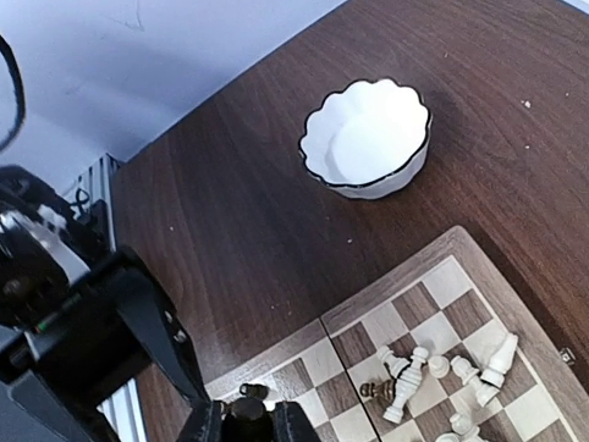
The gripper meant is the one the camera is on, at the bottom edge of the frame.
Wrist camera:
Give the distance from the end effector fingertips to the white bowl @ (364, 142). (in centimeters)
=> 38.3 cm
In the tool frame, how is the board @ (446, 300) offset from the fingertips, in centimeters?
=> 15.6 cm right / 10.0 cm down / 17.0 cm forward
